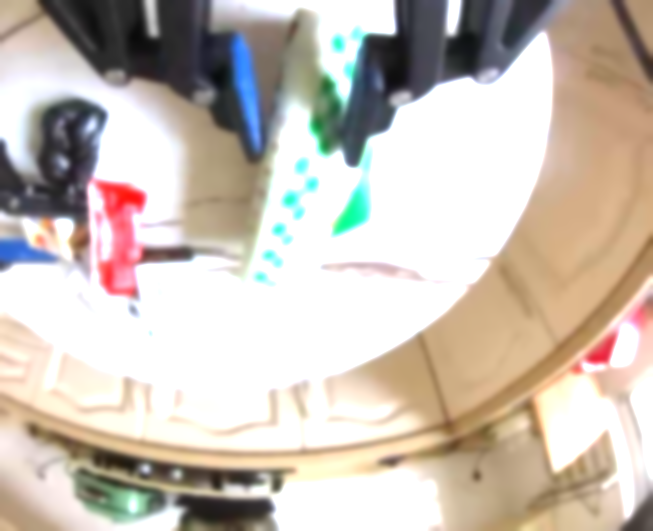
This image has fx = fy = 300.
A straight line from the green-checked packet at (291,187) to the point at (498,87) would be 5.2 inches long.
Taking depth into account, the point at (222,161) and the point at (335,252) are 3.8 inches apart.
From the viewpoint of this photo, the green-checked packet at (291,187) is 4.8 inches away.
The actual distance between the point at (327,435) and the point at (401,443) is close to 7.7 inches.
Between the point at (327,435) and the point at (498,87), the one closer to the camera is the point at (498,87).
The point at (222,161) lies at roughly 5.5 inches from the camera.
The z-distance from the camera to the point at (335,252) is 8.0 inches.
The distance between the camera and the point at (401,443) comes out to 26.9 inches.
